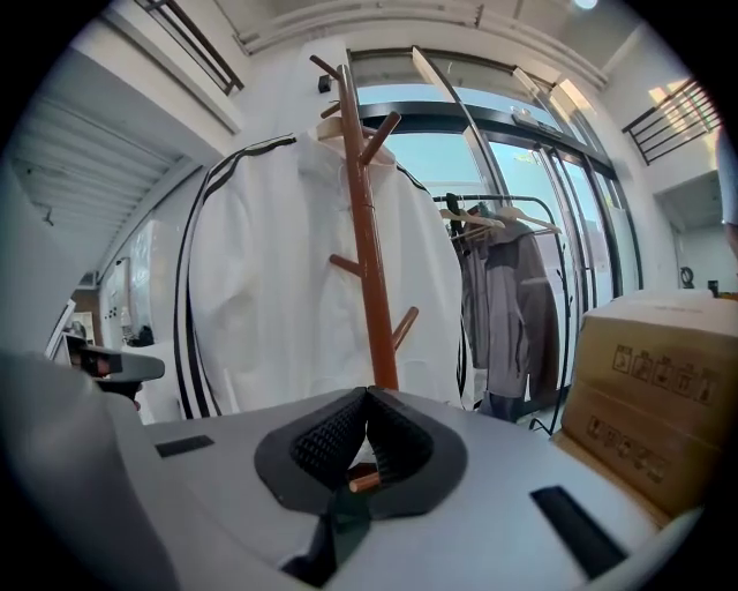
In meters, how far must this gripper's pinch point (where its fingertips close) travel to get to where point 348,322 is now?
0.188

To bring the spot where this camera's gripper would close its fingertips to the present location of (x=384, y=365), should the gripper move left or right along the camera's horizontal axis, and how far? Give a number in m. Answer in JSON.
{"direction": "right", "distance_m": 0.027}

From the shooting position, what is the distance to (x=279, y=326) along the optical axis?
22.5cm

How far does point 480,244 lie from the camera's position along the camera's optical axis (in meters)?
0.653

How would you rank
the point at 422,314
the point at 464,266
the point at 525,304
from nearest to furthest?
1. the point at 422,314
2. the point at 525,304
3. the point at 464,266

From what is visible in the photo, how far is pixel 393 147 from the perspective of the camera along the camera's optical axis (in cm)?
112.8

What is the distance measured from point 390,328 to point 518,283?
63.6cm

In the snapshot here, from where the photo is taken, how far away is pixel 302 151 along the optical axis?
213 mm

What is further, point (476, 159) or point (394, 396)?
point (476, 159)

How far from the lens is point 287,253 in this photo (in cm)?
23.0

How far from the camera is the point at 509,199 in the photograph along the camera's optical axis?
65.4cm

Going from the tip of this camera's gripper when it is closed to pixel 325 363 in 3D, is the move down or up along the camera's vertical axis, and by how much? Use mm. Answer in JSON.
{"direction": "down", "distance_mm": 53}

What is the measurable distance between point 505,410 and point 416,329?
1238 millimetres

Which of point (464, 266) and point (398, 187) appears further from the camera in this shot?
point (464, 266)

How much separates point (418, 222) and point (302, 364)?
0.324m

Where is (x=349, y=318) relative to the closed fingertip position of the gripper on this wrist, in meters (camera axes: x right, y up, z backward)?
(-0.025, 0.021, -0.187)

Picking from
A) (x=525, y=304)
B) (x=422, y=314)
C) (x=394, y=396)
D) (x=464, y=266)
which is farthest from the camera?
(x=464, y=266)

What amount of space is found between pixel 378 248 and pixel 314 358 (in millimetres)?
195

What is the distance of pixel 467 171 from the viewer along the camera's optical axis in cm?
106.4

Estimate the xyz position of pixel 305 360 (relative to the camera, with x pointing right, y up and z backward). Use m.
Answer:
(-0.100, -0.096, -0.255)

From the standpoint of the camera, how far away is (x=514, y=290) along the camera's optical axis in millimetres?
561

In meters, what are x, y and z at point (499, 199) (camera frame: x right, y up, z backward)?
(0.647, 0.495, -0.665)

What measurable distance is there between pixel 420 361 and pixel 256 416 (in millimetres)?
300

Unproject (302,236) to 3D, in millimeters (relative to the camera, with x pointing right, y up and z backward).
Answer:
(-100, 96, -245)

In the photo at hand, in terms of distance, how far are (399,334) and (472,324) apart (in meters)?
0.711

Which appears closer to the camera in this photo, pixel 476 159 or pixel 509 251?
pixel 509 251

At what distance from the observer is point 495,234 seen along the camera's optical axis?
585 millimetres
